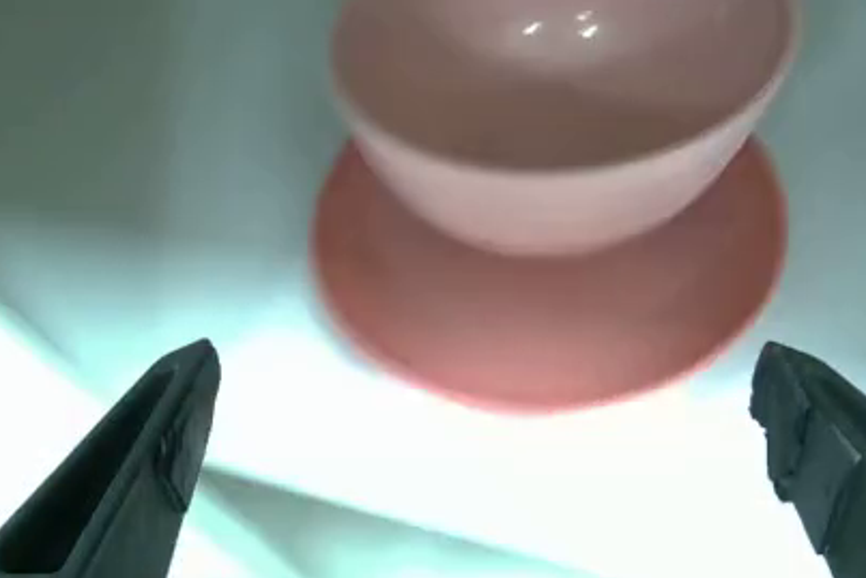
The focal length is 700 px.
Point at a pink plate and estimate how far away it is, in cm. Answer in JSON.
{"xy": [518, 334], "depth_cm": 22.2}
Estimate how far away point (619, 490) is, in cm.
20.8
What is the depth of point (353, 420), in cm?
23.4
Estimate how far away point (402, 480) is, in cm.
22.3
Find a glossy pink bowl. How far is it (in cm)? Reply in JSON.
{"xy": [553, 110], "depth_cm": 26.2}
